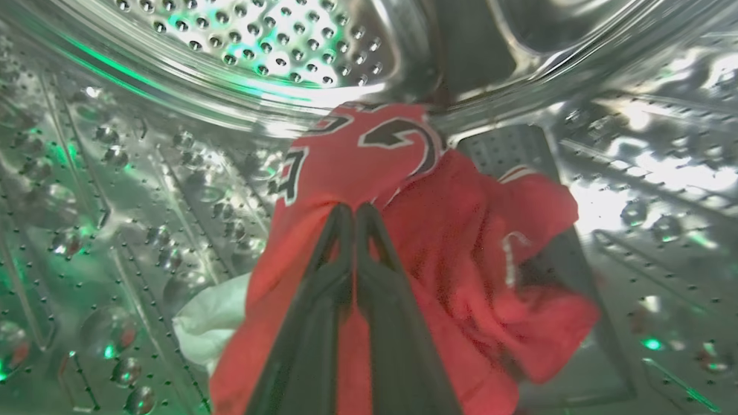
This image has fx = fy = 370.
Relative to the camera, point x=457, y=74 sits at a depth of 0.320 m.
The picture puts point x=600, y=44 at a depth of 0.272 m.
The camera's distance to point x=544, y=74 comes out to 0.302 m.
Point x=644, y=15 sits 0.248 m from the camera.
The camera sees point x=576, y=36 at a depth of 0.284 m.
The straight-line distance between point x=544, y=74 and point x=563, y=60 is 0.017 m.
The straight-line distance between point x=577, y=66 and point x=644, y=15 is 0.053 m.
